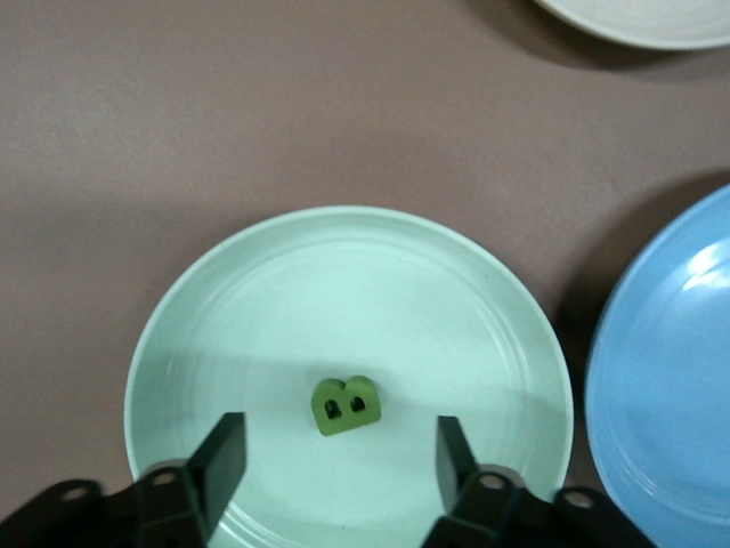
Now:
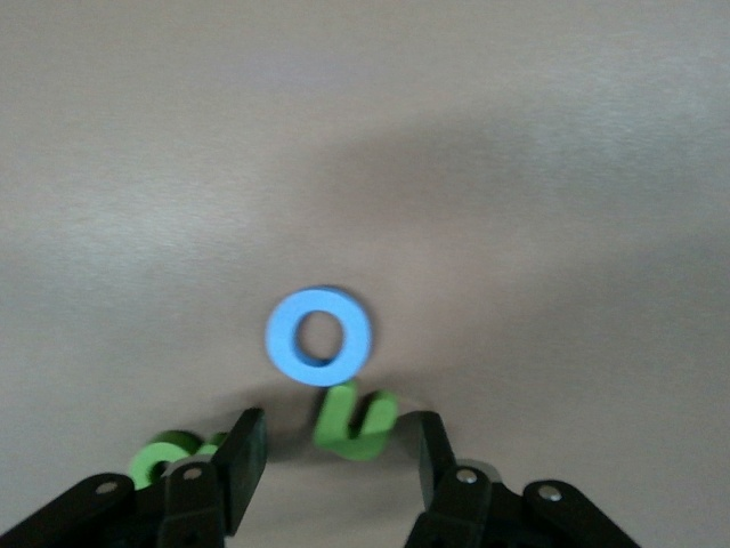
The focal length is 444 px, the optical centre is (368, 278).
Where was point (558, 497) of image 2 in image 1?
on the gripper
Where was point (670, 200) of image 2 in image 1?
out of view
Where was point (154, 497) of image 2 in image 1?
on the gripper
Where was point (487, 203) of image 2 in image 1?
out of view
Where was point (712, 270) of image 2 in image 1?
[78, 29]
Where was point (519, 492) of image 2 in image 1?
on the gripper
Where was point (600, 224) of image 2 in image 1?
out of view
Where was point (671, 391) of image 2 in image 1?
[31, 111]
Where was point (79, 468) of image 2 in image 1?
out of view
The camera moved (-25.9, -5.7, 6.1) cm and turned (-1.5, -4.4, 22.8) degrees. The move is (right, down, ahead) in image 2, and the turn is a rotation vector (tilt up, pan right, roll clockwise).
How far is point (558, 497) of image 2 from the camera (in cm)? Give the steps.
Match in image 1: it moves with the camera, so can't triangulate
Estimated depth ~ 10.3 cm
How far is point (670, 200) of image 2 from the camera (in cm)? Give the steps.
Match in image 1: out of view, so can't triangulate
Estimated depth ~ 13.9 cm
